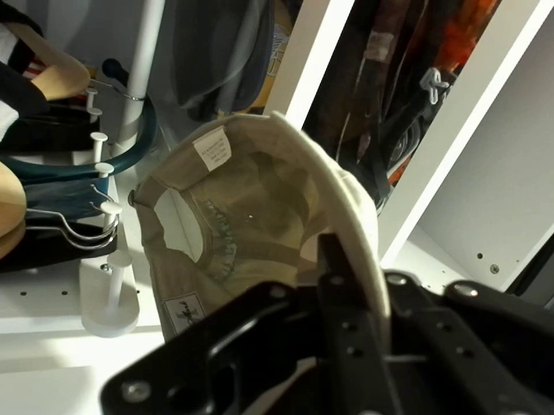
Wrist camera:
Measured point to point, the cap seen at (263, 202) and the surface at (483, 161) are 57.0 cm apart.
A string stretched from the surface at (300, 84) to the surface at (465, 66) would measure 19.1 cm.
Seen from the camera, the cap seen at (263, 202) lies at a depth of 19.9 cm.
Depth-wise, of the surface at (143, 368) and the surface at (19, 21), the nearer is the surface at (143, 368).
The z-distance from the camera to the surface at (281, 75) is 33.2 cm.
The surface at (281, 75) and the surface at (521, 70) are 46.9 cm apart.
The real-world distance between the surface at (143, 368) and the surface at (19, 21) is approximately 60.5 cm.
